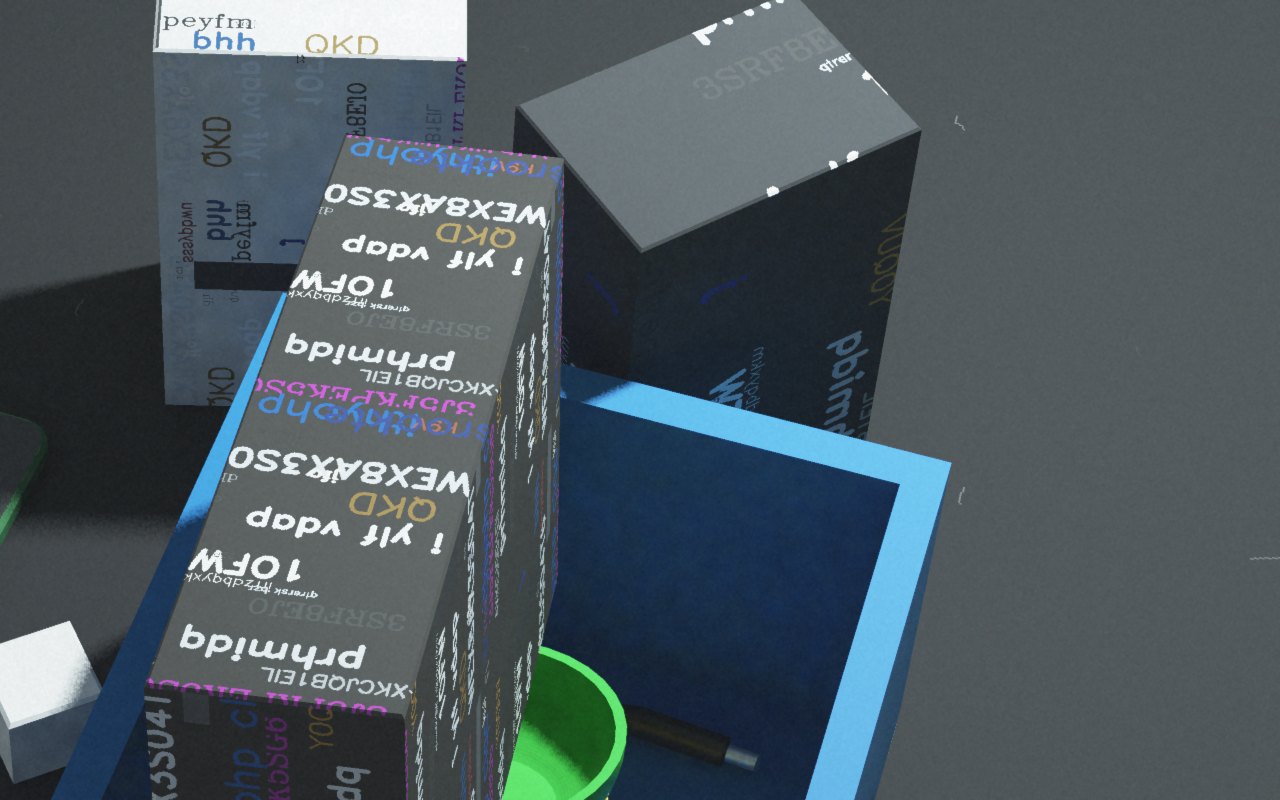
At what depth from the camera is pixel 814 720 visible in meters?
1.183

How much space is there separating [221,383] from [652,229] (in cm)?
21.0

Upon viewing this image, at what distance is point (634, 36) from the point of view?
137.5 cm

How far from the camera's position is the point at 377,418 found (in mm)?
930

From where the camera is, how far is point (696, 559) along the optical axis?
114.4 cm

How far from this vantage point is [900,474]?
1096 millimetres

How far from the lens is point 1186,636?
3.996 ft

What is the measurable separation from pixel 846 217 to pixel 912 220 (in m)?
0.197

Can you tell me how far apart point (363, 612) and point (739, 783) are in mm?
312

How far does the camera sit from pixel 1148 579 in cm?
123.2

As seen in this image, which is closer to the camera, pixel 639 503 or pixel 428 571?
pixel 428 571

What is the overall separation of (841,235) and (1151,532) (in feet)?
0.576

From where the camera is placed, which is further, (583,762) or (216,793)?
(583,762)

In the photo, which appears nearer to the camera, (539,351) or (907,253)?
(539,351)

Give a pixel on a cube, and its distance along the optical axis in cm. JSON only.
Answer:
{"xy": [43, 700], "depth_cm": 113.5}

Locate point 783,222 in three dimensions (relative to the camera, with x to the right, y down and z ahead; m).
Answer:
(0.041, -0.051, 1.115)

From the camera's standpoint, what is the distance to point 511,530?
0.995 m

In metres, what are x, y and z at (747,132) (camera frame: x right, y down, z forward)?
(0.031, -0.077, 1.116)
